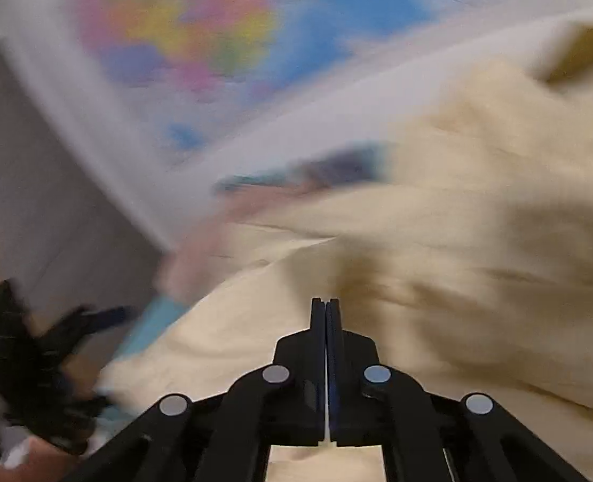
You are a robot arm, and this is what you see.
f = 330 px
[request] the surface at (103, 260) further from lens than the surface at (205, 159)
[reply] yes
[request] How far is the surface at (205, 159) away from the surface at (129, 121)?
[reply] 12.0 inches
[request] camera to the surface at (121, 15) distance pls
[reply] 18.6 inches
